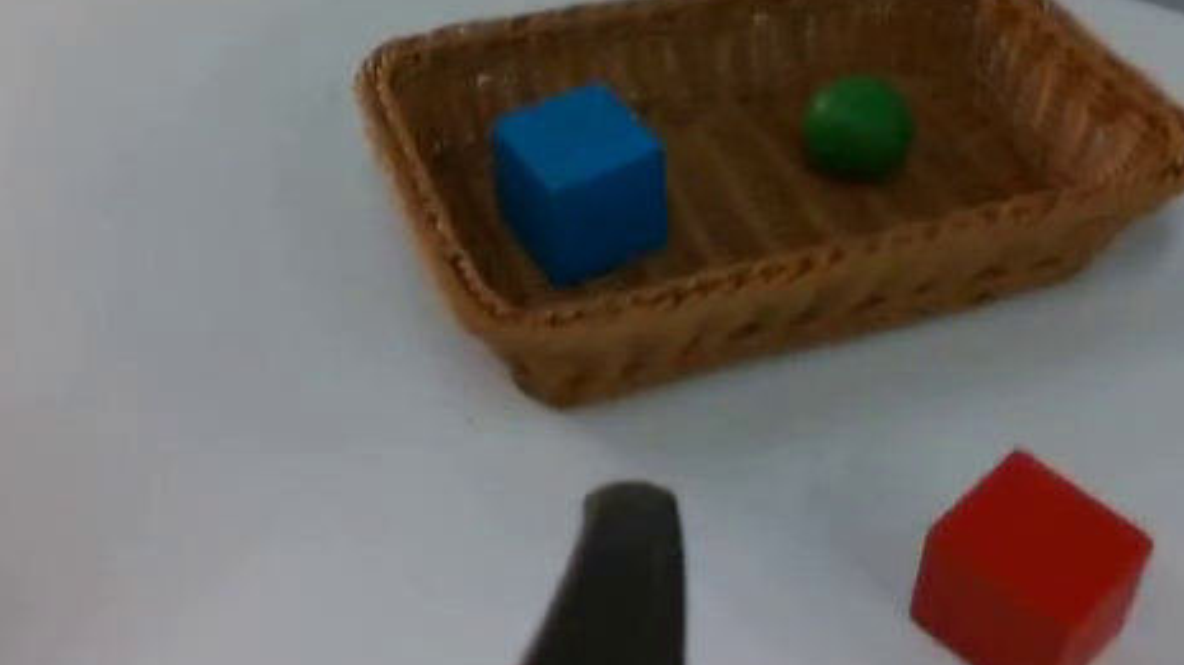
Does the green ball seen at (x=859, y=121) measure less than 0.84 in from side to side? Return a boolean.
false
